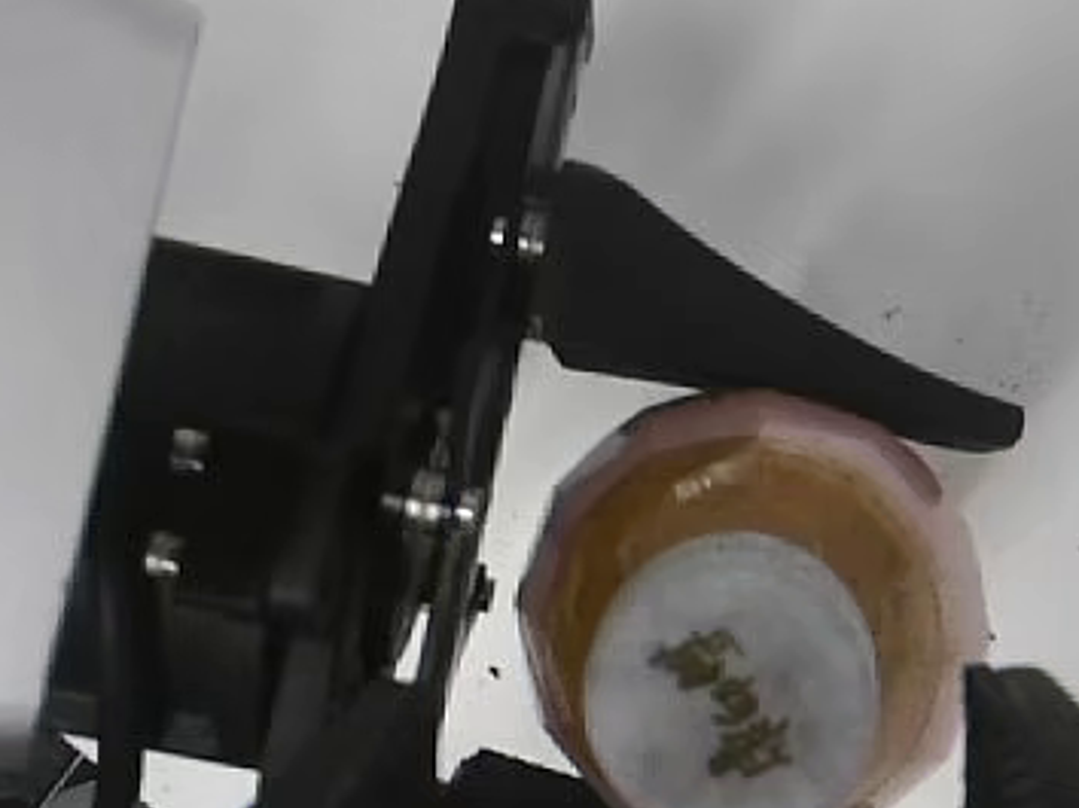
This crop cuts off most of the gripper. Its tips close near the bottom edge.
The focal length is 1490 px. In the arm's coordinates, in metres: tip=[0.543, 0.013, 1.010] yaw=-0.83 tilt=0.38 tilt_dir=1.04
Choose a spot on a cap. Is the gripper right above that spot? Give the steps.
Cap: at (736, 666)
Spot straight below the gripper: (721, 741)
Offset right in the picture ≈ 0.001 m
Offset up in the picture ≈ 0.007 m
Picture right, in the arm's axes = (cos(yaw), sin(yaw)) = (cos(-0.83), sin(-0.83)) = (0.675, -0.738)
Picture up, in the arm's axes = (-sin(yaw), cos(yaw)) = (0.738, 0.675)
Move = offset right × picture right + offset up × picture up = 0.001 × (0.675, -0.738) + 0.007 × (0.738, 0.675) = (0.006, 0.004) m
New position = tip + move = (0.543, 0.013) + (0.006, 0.004) = (0.549, 0.017) m
Distance to move = √(0.006² + 0.004²) = 0.007 m
Lined up (within 0.02 m)? 0.007 < 0.02, so yes
